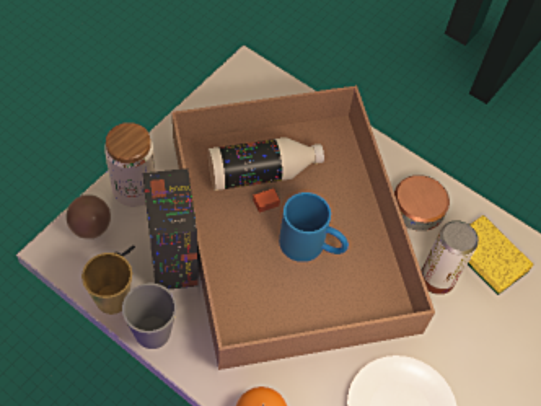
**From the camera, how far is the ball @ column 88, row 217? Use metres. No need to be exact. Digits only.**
1.2

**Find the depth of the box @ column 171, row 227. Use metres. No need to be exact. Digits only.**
1.1

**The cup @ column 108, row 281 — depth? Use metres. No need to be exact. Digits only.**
1.2

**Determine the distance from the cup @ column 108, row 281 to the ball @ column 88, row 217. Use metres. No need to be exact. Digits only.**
0.1

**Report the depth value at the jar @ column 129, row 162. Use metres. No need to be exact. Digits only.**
1.2

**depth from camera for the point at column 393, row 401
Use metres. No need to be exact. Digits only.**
1.2

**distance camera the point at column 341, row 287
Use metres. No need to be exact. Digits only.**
1.3

